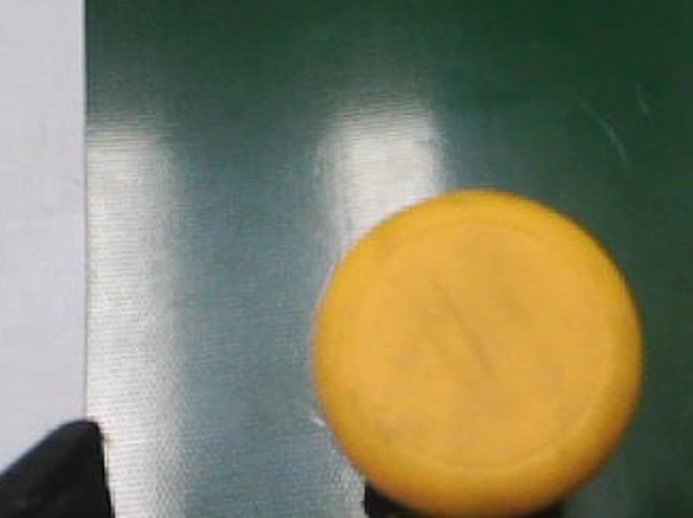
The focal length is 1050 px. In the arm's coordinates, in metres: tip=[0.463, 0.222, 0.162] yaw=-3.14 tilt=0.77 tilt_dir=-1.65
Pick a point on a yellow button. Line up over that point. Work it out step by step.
Yellow button: at (478, 333)
Going straight down, the gripper lands at: (449, 492)
Gap right in the picture ≈ -0.001 m
Gap up in the picture ≈ 0.006 m
Picture right, in the arm's axes = (cos(yaw), sin(yaw)) = (cos(-3.14), sin(-3.14)) = (-1.000, -0.002)
Picture up, in the arm's axes = (-sin(yaw), cos(yaw)) = (0.002, -1.000)
Move = gap right × picture right + gap up × picture up = -0.001 × (-1.000, -0.002) + 0.006 × (0.002, -1.000) = (0.001, -0.006) m
New position = tip + move = (0.463, 0.222) + (0.001, -0.006) = (0.464, 0.216) m
Length of the move = √(0.001² + (-0.006)²) = 0.006 m
Lined up already (within 0.02 m)? 0.006 < 0.02, so yes
